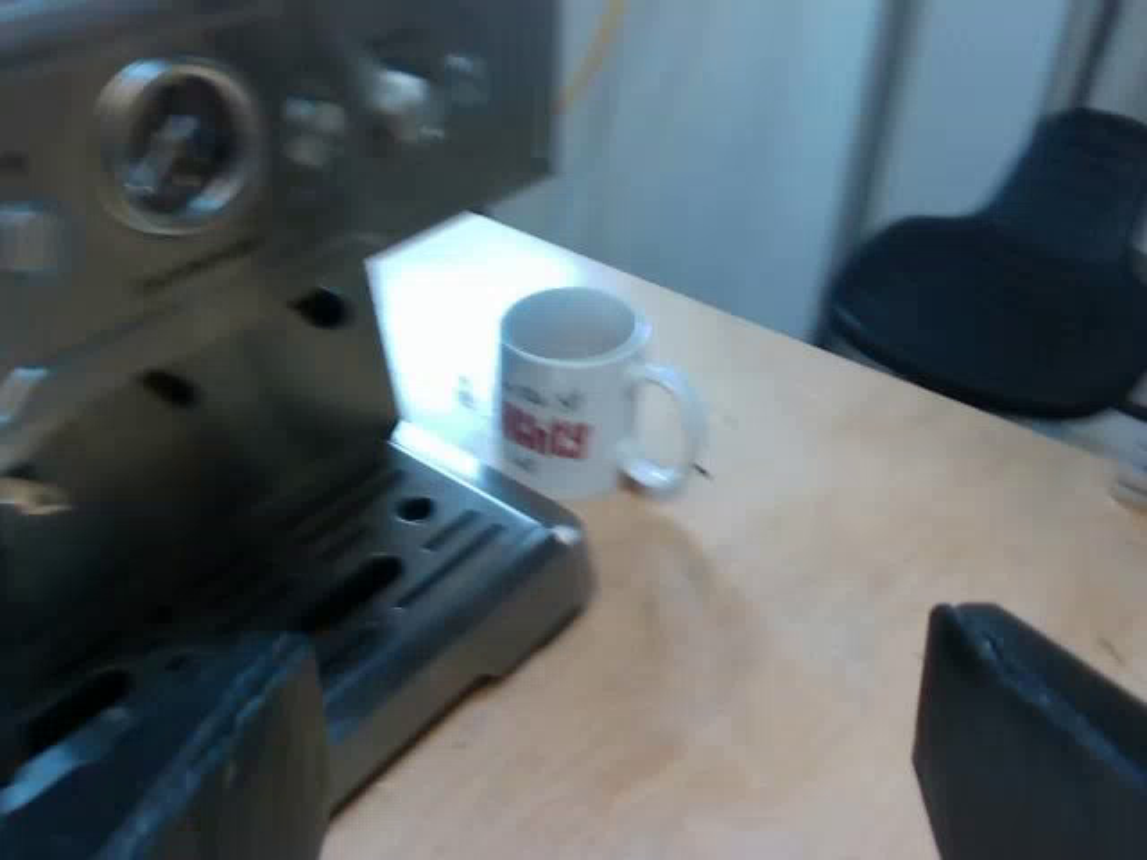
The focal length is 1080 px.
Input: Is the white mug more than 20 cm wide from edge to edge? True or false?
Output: false
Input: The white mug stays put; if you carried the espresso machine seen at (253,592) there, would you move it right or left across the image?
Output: right
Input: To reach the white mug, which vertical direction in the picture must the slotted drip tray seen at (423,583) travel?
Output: up
